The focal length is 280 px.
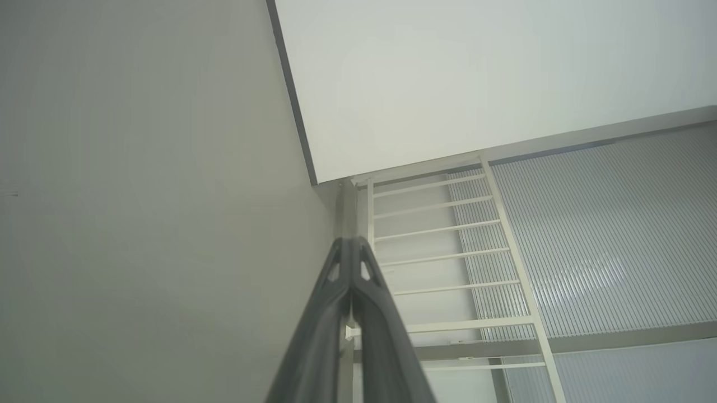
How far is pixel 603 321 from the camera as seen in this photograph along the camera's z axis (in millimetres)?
1109

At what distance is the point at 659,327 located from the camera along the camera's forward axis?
3.396 ft

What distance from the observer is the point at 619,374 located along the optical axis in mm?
1006
